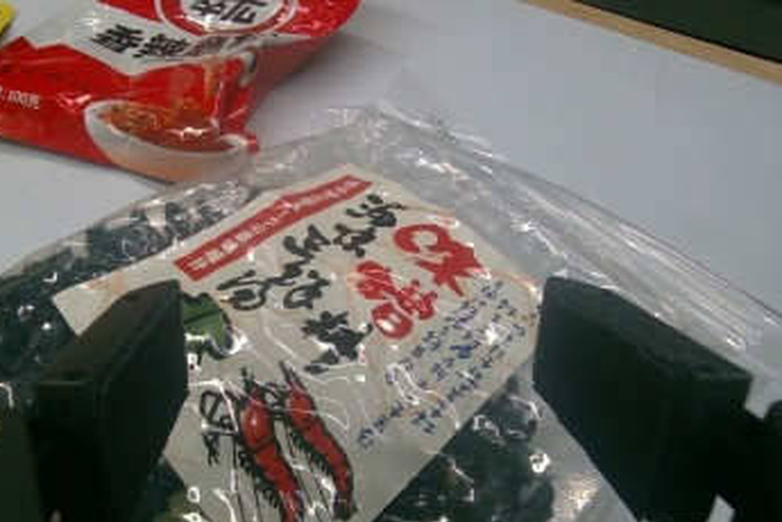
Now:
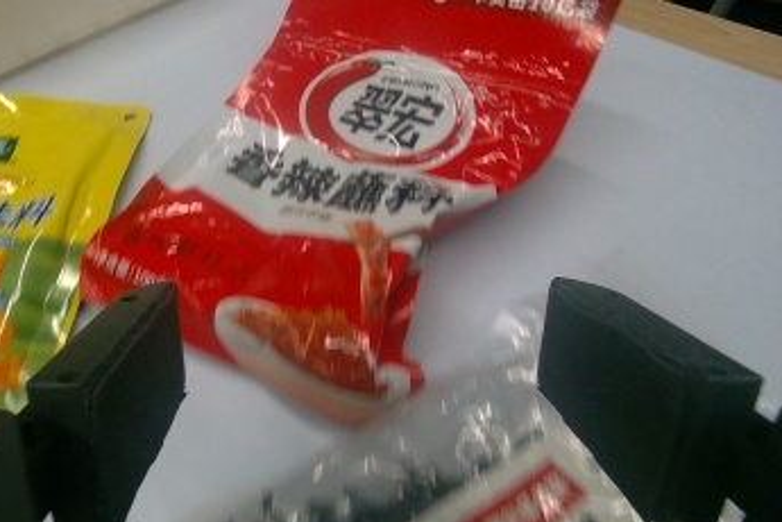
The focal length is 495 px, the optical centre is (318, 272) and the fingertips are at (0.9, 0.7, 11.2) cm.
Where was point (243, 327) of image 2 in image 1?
[110, 121]
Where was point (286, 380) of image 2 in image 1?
[147, 158]
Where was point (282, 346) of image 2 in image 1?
[143, 124]
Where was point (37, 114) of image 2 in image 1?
out of view
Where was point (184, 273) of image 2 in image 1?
[55, 91]
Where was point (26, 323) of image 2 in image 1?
out of view
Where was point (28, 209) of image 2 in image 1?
out of view
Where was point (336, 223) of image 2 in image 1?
[187, 61]
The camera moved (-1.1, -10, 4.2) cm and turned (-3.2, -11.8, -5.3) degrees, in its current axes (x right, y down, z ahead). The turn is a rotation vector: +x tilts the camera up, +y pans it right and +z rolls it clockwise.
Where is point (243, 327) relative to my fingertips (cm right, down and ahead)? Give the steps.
Match in image 1: (110, 121)
Lens distortion: small
Corrected for the turn = (110, 121) rotated by (3.2, 11.8, 5.3) degrees = (234, 87)
Shift in y = 87 - 327 = -240 px
Pixels from centre = 87 - 272 = -185 px
Depth = (focal length * move down - pixels from centre * move ahead) / shift = (495 * (-10) - (-185) * 4.2) / (-240) = (-4950 - (-777)) / (-240) = -4173 / (-240) = 17.4 cm
Right of the camera = (x - centre x) * depth / focal length = (243 - 318) * 17.4 / 495 = -2.6 cm
Down from the camera = (y - centre y) * depth / focal length = (327 - 272) * 17.4 / 495 = 1.9 cm
Offset = (right, down, depth) - fingertips = (-2.6, 1.9, 17.4) - (0.9, 0.7, 11.2) = (-3.5, 1.2, 6.2) cm
Between the fingers? no
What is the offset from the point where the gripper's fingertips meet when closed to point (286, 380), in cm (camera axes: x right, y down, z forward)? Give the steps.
Match in image 1: (147, 158)
Lens distortion: small
Corrected for the turn = (147, 158) rotated by (3.2, 11.8, 5.3) degrees = (265, 124)
Shift in y = 124 - 380 = -256 px
Pixels from centre = 124 - 272 = -148 px
Depth = (focal length * move down - pixels from centre * move ahead) / shift = (495 * (-10) - (-148) * 4.2) / (-256) = (-4950 - (-621.6)) / (-256) = -4328.4 / (-256) = 16.9 cm
Right of the camera = (x - centre x) * depth / focal length = (286 - 318) * 16.9 / 495 = -1.1 cm
Down from the camera = (y - centre y) * depth / focal length = (380 - 272) * 16.9 / 495 = 3.7 cm
Offset = (right, down, depth) - fingertips = (-1.1, 3.7, 16.9) - (0.9, 0.7, 11.2) = (-2.0, 3.0, 5.7) cm
Between the fingers? no
